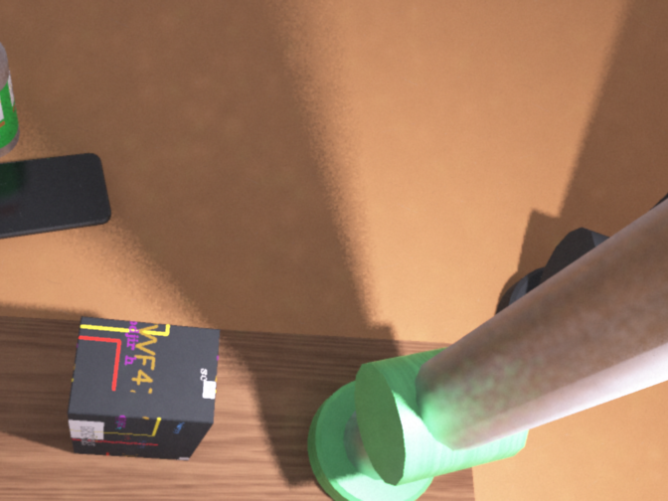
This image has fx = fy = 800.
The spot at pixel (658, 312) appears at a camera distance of 29.8 cm.
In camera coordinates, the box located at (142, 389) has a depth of 50.2 cm.
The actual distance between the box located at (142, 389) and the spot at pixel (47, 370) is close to 18.5 cm.
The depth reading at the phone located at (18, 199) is 68.8 cm.
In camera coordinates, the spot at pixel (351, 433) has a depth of 63.5 cm.
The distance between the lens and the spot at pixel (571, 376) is 36.2 cm.
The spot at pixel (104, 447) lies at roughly 59.8 cm from the camera.
